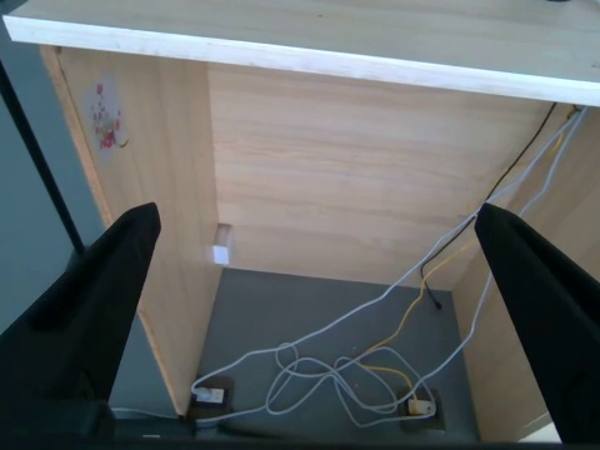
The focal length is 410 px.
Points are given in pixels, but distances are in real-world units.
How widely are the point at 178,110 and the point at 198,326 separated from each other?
1.946 ft

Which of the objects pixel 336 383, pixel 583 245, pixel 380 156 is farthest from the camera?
pixel 336 383

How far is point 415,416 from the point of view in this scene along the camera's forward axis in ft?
3.697

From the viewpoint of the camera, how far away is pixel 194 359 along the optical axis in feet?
3.520

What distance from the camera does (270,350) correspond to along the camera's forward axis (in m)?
1.206

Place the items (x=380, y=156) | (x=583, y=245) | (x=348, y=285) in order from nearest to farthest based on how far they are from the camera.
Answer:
(x=583, y=245)
(x=380, y=156)
(x=348, y=285)

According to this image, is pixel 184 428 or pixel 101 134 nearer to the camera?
pixel 101 134

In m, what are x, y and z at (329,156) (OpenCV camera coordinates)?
(0.072, -0.164, 1.029)

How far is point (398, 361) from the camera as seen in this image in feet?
3.987

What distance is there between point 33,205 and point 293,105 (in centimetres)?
93.5

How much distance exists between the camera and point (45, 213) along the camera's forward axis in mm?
1323

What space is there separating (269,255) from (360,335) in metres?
0.369

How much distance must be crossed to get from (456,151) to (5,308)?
52.35 inches

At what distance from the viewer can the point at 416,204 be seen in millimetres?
1125

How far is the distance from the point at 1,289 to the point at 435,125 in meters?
1.319

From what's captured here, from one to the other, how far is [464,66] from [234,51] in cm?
15.4

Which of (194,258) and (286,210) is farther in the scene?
(286,210)

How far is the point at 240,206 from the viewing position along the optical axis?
116.5cm

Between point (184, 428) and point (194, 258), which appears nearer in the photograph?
point (194, 258)

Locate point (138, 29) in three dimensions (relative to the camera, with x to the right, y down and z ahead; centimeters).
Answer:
(-10.9, -13.1, 28.1)

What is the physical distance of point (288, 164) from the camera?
3.450ft

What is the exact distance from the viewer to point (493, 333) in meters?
1.111

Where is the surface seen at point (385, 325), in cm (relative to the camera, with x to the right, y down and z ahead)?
(26.2, 31.0, 128.6)
